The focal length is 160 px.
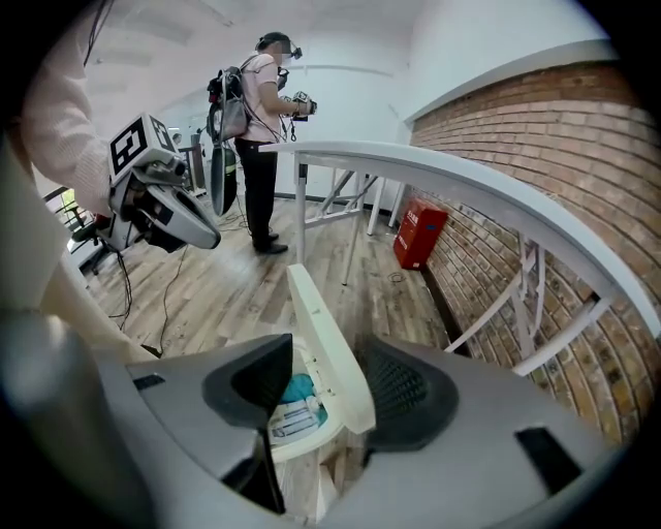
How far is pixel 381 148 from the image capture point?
0.473ft

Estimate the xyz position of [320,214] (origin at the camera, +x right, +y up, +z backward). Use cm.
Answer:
(-4.3, 17.5, -56.4)

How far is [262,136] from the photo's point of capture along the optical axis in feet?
2.204

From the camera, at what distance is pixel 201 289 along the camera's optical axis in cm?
81.8

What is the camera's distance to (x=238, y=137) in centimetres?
64.7

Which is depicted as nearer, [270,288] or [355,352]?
[355,352]

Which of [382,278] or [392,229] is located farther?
[392,229]

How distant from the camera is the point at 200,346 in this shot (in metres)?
0.555

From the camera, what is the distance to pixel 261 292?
34.95 inches

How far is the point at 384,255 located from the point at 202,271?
4.943 ft

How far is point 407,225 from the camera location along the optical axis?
123.1 cm

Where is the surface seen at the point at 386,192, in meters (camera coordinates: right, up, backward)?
(0.824, 1.034, -2.159)

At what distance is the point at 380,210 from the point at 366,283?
5.502 feet

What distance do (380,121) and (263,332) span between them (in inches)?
106.50

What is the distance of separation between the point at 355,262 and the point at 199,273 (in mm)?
1201

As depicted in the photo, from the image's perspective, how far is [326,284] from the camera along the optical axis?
1008mm

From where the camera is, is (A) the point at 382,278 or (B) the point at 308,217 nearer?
(A) the point at 382,278

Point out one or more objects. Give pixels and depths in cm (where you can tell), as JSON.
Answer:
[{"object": "red box", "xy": [418, 231], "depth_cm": 105.5}, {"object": "brick wall", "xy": [546, 175]}, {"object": "lid", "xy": [321, 331]}]
